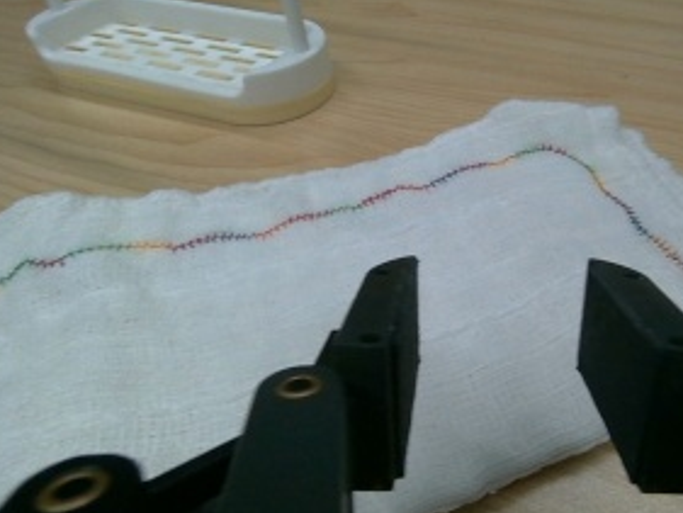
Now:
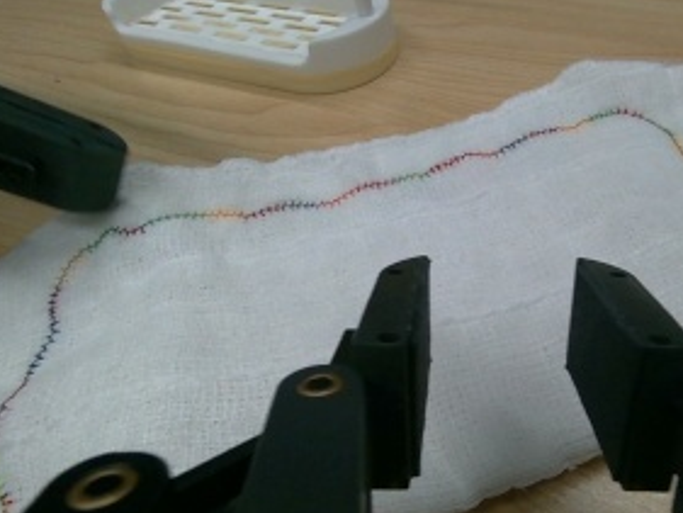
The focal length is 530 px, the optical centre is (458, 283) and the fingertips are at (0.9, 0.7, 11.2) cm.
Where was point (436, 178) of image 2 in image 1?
[368, 210]
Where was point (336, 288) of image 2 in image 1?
[266, 319]
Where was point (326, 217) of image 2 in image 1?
[258, 249]
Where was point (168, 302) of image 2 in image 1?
[87, 337]
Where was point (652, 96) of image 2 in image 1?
[574, 134]
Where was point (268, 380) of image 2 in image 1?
[193, 414]
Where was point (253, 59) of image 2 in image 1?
[187, 89]
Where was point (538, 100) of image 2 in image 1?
[468, 136]
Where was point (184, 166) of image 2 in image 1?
[109, 196]
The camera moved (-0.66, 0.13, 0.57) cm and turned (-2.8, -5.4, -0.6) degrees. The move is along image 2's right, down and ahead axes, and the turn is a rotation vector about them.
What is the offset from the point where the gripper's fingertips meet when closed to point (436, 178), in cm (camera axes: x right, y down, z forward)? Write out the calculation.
In image 1: (368, 210)
Lens distortion: small
Corrected for the turn = (368, 210) rotated by (2.8, 5.4, 0.6) degrees = (419, 184)
Parallax in x = 419 - 436 = -17 px
Pixels from centre = 419 - 458 = -39 px
Depth = (focal length * move right - pixels from centre * move ahead) / parallax = (530 * (-0.66) - (-39) * 0.57) / (-17) = (-349.8 - (-22.23)) / (-17) = -327.57 / (-17) = 19.3 cm
Right of the camera = (x - centre x) * depth / focal length = (436 - 458) * 19.3 / 530 = -0.8 cm
Down from the camera = (y - centre y) * depth / focal length = (178 - 283) * 19.3 / 530 = -3.8 cm
Offset = (right, down, depth) - fingertips = (-0.8, -3.8, 19.3) - (0.9, 0.7, 11.2) = (-1.7, -4.5, 8.1) cm
If I closed now, would that point be between the fingertips? no
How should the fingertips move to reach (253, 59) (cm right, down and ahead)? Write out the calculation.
In image 1: (187, 89)
Lens distortion: small
Corrected for the turn = (187, 89) rotated by (2.8, 5.4, 0.6) degrees = (245, 65)
Parallax in x = 245 - 253 = -8 px, too small to triangulate
Depth ≈ 24.7 cm
Right of the camera = (x - centre x) * depth / focal length = (253 - 458) * 24.7 / 530 = -9.6 cm
Down from the camera = (y - centre y) * depth / focal length = (59 - 283) * 24.7 / 530 = -10.4 cm
Offset = (right, down, depth) - fingertips = (-9.6, -10.4, 24.7) - (0.9, 0.7, 11.2) = (-10.5, -11.1, 13.5) cm
If I closed now, would that point be between the fingertips? no
